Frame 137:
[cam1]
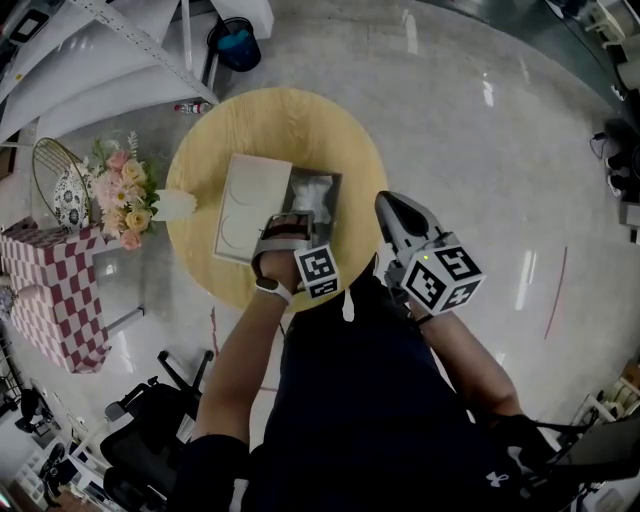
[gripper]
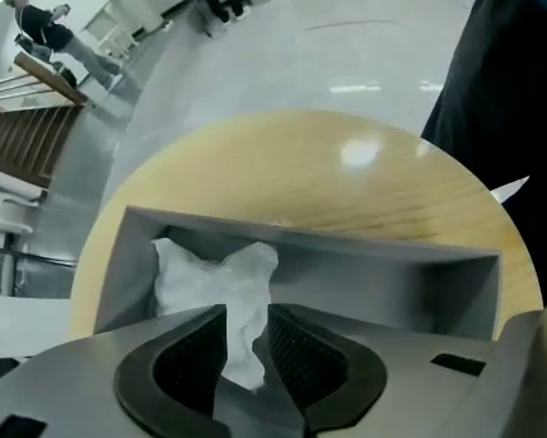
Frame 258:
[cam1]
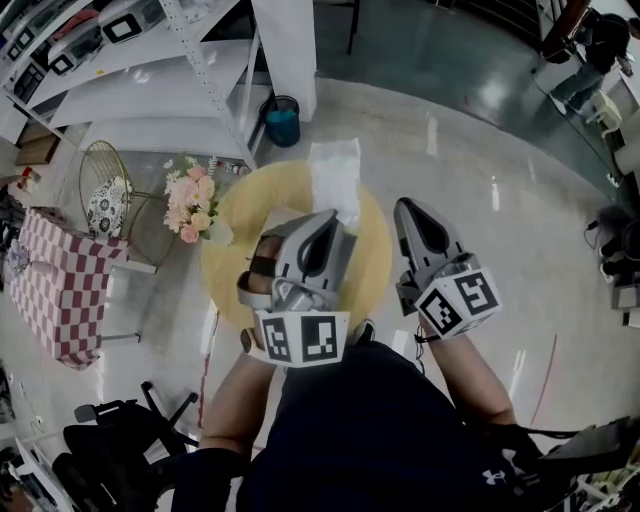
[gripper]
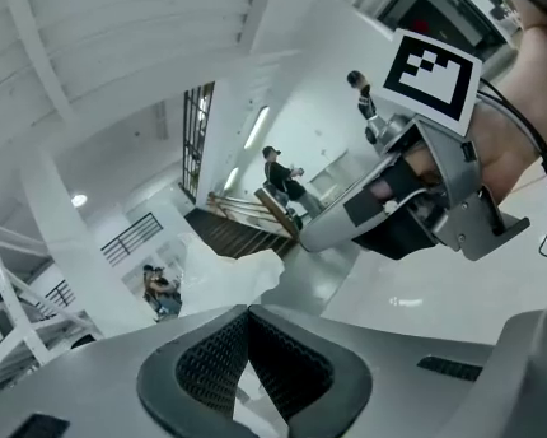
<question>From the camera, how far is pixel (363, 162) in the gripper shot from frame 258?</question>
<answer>Somewhere near 3.216 m.</answer>
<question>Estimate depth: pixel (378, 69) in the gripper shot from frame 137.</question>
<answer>Maybe 0.991 m.</answer>
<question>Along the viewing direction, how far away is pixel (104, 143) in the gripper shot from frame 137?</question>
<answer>Somewhere near 1.099 m.</answer>
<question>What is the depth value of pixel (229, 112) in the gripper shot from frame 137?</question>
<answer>About 1.192 m from the camera.</answer>
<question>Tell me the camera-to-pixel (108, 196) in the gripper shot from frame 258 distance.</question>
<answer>Its depth is about 5.235 m.</answer>
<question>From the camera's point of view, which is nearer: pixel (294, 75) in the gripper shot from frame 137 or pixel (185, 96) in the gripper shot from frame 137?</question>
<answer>Pixel (294, 75) in the gripper shot from frame 137 is the nearer one.</answer>
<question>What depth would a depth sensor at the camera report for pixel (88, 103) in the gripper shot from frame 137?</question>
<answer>I'd say 1.621 m.</answer>
